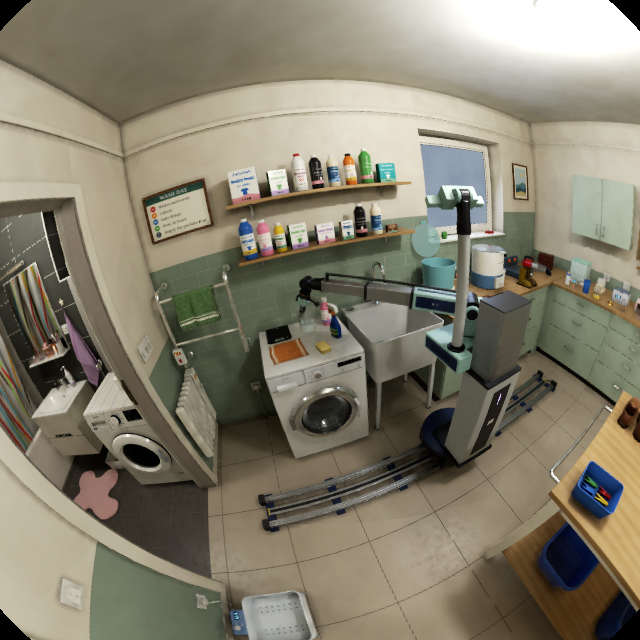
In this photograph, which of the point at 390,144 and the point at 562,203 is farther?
the point at 562,203

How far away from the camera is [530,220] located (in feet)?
7.420

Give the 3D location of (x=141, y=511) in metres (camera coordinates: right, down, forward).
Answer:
(-1.415, 1.519, 1.312)

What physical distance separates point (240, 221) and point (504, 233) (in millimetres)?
2587

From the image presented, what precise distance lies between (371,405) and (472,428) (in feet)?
3.783

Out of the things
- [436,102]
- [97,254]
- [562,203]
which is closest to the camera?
[97,254]

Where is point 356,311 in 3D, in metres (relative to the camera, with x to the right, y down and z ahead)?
(0.277, -0.064, 1.958)

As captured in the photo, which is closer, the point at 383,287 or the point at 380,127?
the point at 383,287

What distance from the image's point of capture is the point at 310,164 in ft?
4.628

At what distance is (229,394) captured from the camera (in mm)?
2097

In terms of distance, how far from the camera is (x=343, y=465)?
5.539ft

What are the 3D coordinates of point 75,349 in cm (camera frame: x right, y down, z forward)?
(-204.2, 24.6, 147.9)

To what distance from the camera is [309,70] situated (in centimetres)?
112.0

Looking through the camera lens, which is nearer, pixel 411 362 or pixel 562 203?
pixel 411 362

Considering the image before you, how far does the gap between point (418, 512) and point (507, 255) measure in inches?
106.10

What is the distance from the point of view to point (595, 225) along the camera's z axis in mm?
1365

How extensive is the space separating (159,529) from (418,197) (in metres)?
3.263

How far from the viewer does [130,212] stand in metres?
1.302

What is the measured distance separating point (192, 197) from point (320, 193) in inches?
34.13

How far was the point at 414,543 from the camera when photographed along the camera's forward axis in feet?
3.467

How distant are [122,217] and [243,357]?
1.371 meters

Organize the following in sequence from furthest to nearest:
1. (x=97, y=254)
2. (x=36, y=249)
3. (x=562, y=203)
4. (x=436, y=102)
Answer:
(x=562, y=203) > (x=436, y=102) > (x=36, y=249) > (x=97, y=254)

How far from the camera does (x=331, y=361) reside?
4.868 ft
